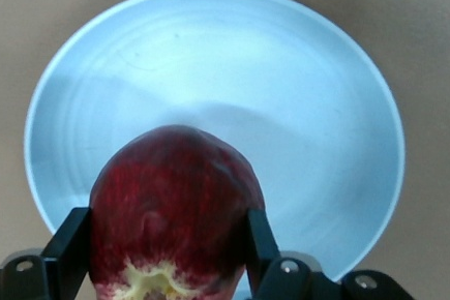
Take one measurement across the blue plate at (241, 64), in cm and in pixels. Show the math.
True size ≈ 18.7 cm
Edges: (37, 90), (404, 153)
Apparent size = √((404 - 37)² + (153 - 90)²) = 372 px
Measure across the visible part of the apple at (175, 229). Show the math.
True size ≈ 5.5 cm
Edges: (91, 228), (243, 230)
Apparent size = √((243 - 91)² + (230 - 228)²) = 152 px
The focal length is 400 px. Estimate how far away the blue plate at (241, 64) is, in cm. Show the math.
Depth = focal length × true size / apparent size = 400 × 18.7 / 372 = 20.1 cm
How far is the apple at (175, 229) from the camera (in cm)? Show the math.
Depth = focal length × true size / apparent size = 400 × 5.5 / 152 = 14.5 cm
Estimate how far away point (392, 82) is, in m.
0.22
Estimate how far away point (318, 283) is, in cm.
11.2
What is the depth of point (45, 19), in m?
0.21
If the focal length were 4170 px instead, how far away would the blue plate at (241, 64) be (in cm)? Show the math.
Depth = focal length × true size / apparent size = 4170 × 18.7 / 372 = 209.6 cm
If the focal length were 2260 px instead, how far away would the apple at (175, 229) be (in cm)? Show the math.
Depth = focal length × true size / apparent size = 2260 × 5.5 / 152 = 81.8 cm
